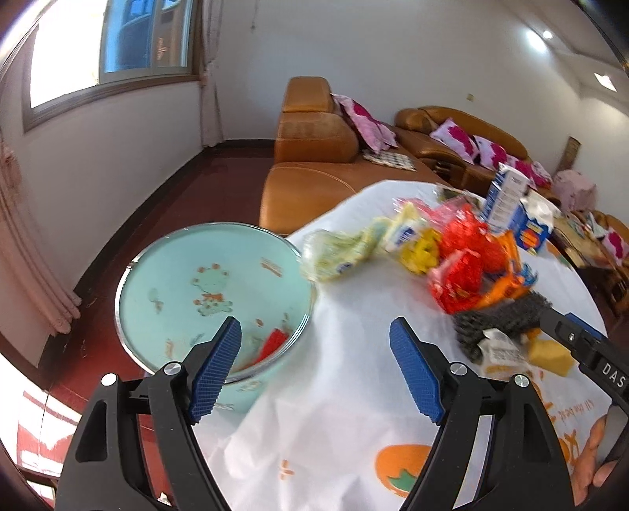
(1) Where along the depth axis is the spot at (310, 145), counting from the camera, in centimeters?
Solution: 110.0 centimeters
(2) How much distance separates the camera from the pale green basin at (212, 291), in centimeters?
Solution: 36.5 centimeters
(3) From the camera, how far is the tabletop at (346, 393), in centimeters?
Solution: 15.9 centimeters
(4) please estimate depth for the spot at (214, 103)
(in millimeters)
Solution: 1845 millimeters
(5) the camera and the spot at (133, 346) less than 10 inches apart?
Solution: yes
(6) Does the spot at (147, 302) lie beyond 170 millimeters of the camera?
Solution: yes
